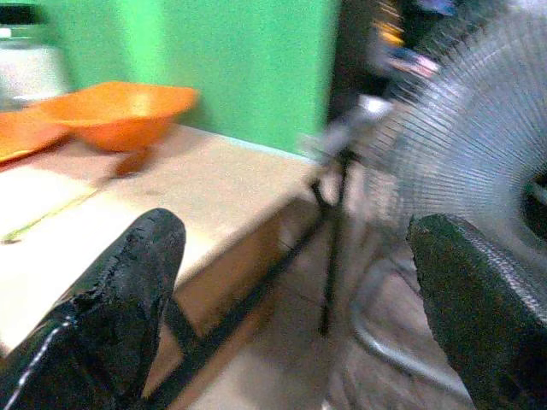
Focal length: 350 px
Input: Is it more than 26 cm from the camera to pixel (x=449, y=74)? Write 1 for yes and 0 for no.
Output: 1
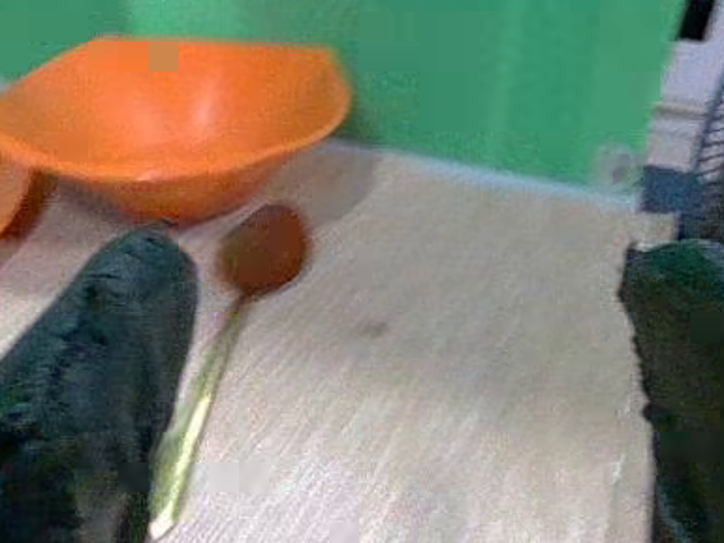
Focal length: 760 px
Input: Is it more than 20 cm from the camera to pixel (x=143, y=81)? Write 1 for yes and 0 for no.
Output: 1
